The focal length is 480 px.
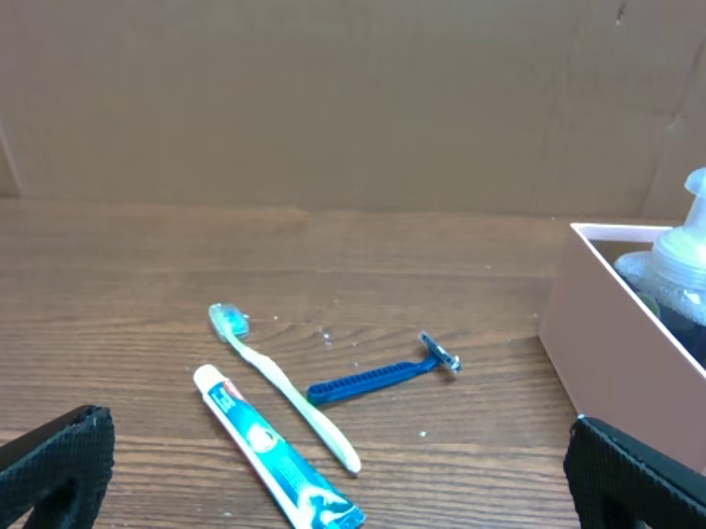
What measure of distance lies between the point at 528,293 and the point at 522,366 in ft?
0.37

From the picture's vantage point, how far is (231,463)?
281 millimetres

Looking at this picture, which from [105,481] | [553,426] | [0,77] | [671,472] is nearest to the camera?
[671,472]

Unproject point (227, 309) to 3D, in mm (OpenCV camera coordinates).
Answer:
(-104, 37, 392)

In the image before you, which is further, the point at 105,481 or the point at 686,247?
the point at 686,247

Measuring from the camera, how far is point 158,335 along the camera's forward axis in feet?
1.25

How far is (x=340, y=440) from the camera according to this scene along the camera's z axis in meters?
0.29

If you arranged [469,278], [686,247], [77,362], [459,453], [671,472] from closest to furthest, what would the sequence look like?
[671,472] → [686,247] → [459,453] → [77,362] → [469,278]

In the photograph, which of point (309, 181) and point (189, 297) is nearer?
point (189, 297)

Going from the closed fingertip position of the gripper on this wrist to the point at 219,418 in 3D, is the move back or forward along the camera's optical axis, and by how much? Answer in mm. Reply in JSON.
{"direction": "forward", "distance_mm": 198}

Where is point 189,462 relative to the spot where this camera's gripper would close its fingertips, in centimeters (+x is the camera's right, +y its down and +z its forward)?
(-9.4, 8.4, 18.5)

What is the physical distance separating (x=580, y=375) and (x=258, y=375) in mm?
226

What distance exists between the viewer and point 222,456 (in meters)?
0.29

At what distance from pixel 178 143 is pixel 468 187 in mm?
364

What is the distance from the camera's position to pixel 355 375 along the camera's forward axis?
352mm

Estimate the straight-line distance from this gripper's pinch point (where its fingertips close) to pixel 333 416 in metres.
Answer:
0.23

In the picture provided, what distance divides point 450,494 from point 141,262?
0.37m

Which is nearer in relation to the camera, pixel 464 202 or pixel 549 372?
pixel 549 372

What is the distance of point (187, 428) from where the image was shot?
30.2 cm

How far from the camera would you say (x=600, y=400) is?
11.98 inches

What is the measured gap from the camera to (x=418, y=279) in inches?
18.68

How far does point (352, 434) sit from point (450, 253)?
272 mm

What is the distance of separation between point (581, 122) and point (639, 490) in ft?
1.90

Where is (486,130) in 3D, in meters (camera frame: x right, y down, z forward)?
(0.157, -0.159, 0.570)

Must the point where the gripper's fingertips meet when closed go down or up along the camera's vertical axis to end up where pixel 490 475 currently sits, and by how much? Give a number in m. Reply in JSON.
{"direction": "down", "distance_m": 0.090}

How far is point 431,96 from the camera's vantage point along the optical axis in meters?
0.55

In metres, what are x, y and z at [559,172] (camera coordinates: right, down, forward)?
(0.255, -0.114, 0.598)
